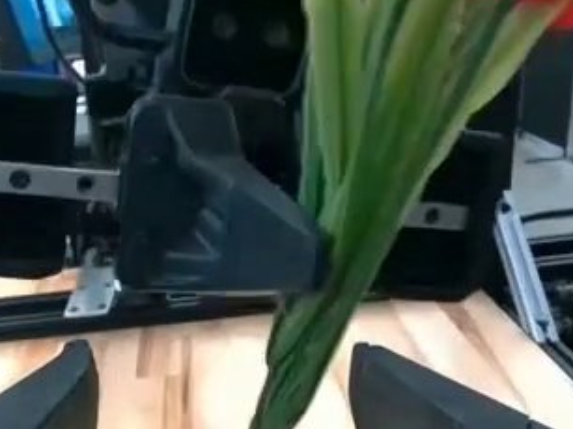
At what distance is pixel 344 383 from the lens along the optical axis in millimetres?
529

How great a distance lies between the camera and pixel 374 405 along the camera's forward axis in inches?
3.83

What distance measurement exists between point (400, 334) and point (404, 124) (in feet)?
1.681

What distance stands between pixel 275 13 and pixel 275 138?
0.042m

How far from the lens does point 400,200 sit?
117mm

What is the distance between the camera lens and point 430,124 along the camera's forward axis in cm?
11.1

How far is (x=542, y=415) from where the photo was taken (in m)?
0.487

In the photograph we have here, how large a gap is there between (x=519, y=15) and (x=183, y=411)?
0.453 metres

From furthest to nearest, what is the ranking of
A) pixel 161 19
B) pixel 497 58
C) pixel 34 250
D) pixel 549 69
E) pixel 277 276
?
pixel 549 69, pixel 161 19, pixel 34 250, pixel 277 276, pixel 497 58

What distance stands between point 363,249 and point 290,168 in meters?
0.086

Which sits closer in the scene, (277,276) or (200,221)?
(277,276)

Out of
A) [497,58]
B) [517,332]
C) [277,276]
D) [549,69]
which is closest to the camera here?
[497,58]

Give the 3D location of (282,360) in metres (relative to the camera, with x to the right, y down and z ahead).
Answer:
(-0.001, 0.033, 0.137)

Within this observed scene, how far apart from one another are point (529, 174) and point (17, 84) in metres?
3.762

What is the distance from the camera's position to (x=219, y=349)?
58.6 centimetres

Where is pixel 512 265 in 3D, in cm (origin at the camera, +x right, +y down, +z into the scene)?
(21.0, 5.1, 62.1)

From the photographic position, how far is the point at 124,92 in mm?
271

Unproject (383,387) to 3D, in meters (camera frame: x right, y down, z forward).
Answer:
(0.014, 0.026, 0.094)

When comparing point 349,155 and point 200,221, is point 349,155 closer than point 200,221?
Yes

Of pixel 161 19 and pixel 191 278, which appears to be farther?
pixel 161 19

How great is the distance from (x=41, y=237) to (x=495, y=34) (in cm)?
14.1

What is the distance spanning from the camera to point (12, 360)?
22.50 inches

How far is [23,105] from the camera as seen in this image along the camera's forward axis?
0.173 meters
